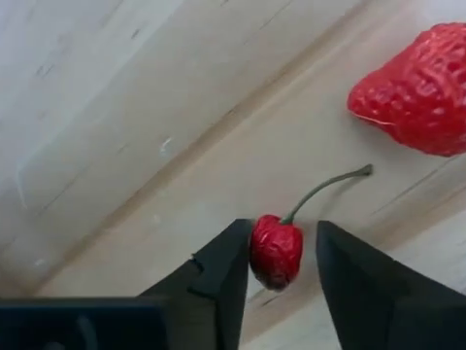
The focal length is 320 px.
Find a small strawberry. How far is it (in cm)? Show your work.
Position in the image: (422, 98)
Opposite edges: (453, 155), (456, 24)
Apparent span = sqrt((456 - 453)^2 + (155 - 24)^2) = 131 px
Actual span: about 3.0 cm
Depth = focal length * actual span / apparent span = 320 * 3.0 / 131 = 7.3 cm
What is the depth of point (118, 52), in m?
0.090
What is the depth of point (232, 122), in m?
0.096
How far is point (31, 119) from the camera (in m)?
0.097
